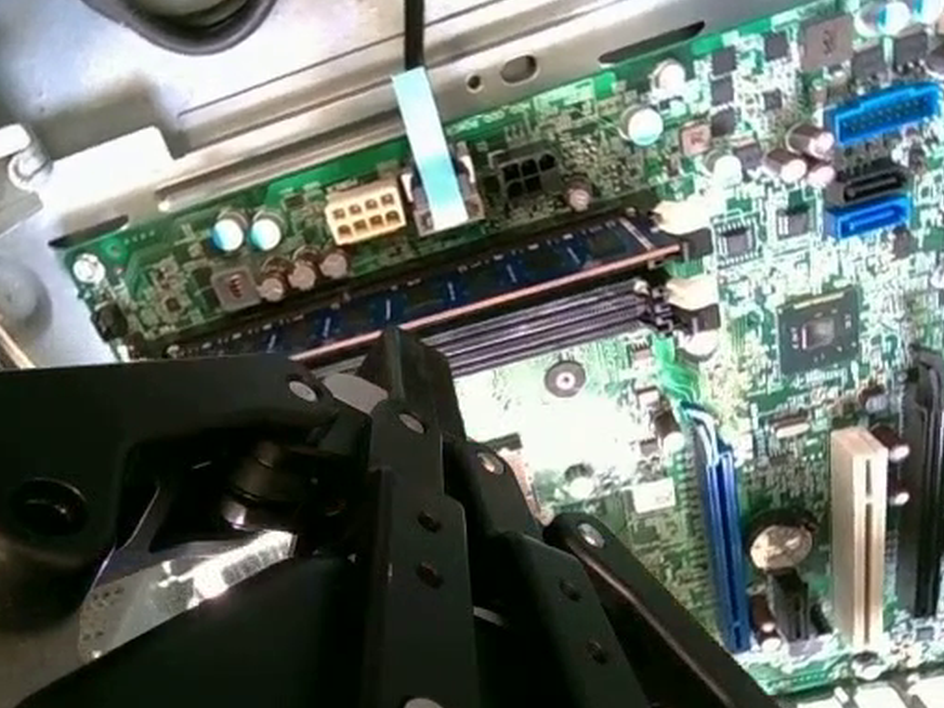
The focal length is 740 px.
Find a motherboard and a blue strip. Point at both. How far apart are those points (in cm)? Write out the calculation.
Motherboard: pixel (694, 300), depth ≈ 18.5 cm
Blue strip: pixel (411, 90), depth ≈ 16.8 cm
Gap across the image ≈ 8.5 cm
Depth gap = 18.5 − 16.8 = 1.7 cm
Straight-line distance = √(gap across the image² + depth gap²) = √(8.5² + 1.7²) = 8.7 cm
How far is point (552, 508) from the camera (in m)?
0.243
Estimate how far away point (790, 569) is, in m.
0.250
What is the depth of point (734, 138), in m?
0.184
